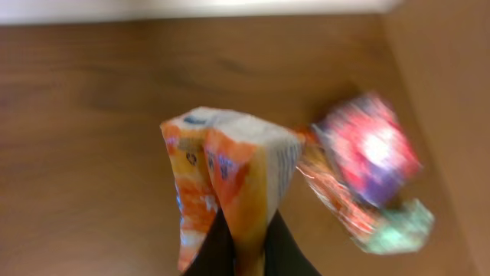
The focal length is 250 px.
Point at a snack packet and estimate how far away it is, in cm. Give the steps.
Position in the image: (361, 135)
Edge pixels: (345, 104), (394, 194)
Apparent size = √((394 − 345)² + (194 − 104)²) = 102 px
Physical size ≈ 14.7 cm
Distance = focal length × physical size / apparent size = 250 × 14.7 / 102 = 36.0 cm
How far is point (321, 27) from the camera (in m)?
0.44
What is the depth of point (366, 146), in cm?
34.1
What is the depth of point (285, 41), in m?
0.40
